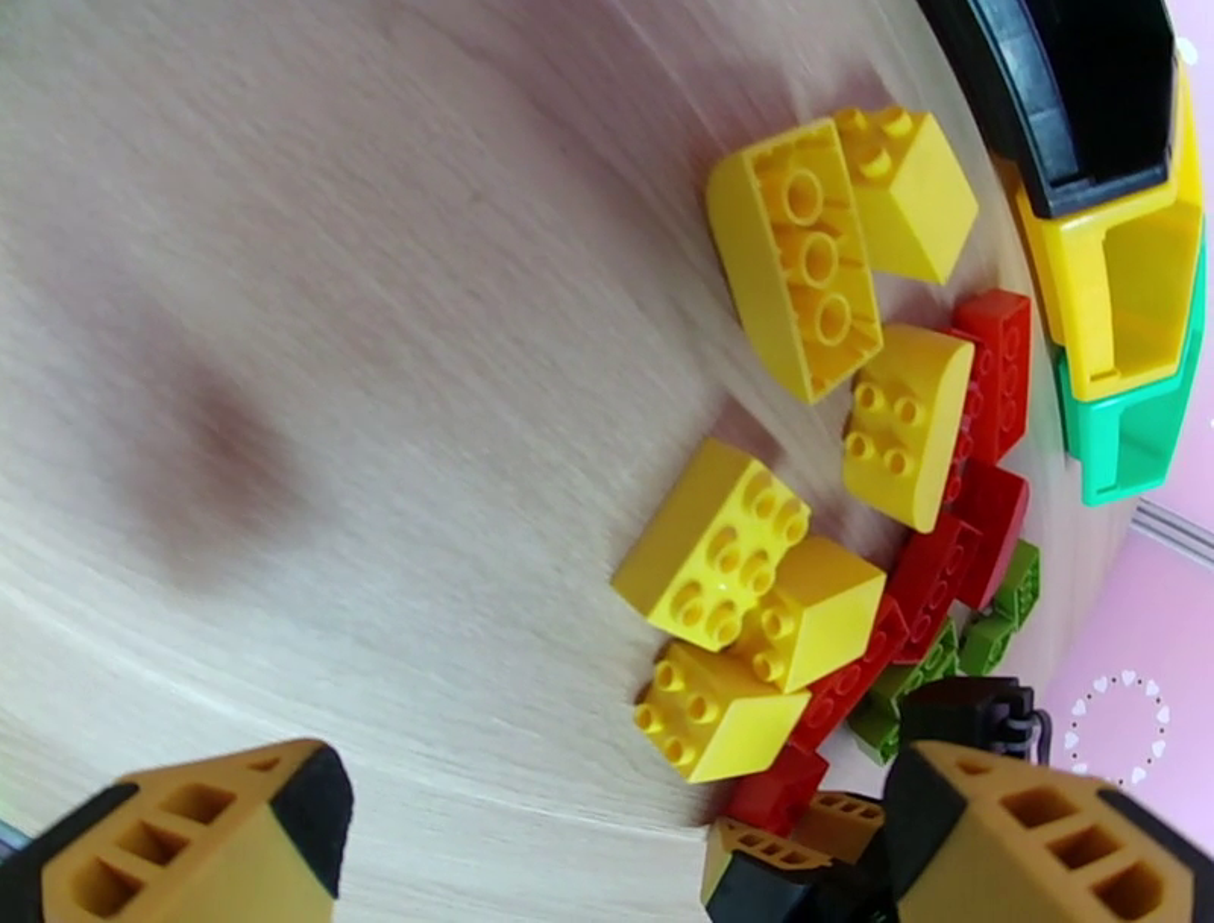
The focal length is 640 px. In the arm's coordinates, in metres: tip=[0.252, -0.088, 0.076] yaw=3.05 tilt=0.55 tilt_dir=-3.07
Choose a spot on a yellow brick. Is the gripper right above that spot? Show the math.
Yellow brick: at (710, 550)
Spot straight below the gripper: (465, 583)
Error right in the image ≈ 0.055 m
Error up in the image ≈ 0.003 m
Image right, in the arm's axes = (cos(yaw), sin(yaw)) = (cos(3.05), sin(3.05)) = (-0.996, 0.091)
Image up, in the arm's axes = (-sin(yaw), cos(yaw)) = (-0.091, -0.996)
Move = error right · image right + error up · image up = 0.055 · (-0.996, 0.091) + 0.003 · (-0.091, -0.996) = (-0.055, 0.002) m
Goal = tip + move = (0.252, -0.088) + (-0.055, 0.002) = (0.197, -0.086) m
Length of the move = √((-0.055)² + 0.002²) = 0.055 m
Lined up (within 0.02 m)? 0.055 ≥ 0.02, so no
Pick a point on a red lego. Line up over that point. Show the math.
Red lego: at (836, 694)
Spot straight below the gripper: (465, 583)
Error right in the image ≈ 0.125 m
Error up in the image ≈ -0.080 m
Image right, in the arm's axes = (cos(yaw), sin(yaw)) = (cos(3.05), sin(3.05)) = (-0.996, 0.091)
Image up, in the arm's axes = (-sin(yaw), cos(yaw)) = (-0.091, -0.996)
Move = error right · image right + error up · image up = 0.125 · (-0.996, 0.091) + (-0.080) · (-0.091, -0.996) = (-0.117, 0.091) m
Goal = tip + move = (0.252, -0.088) + (-0.117, 0.091) = (0.135, 0.003) m
Length of the move = √((-0.117)² + 0.091²) = 0.148 m
Lined up already (within 0.02 m)? 0.148 ≥ 0.02, so no
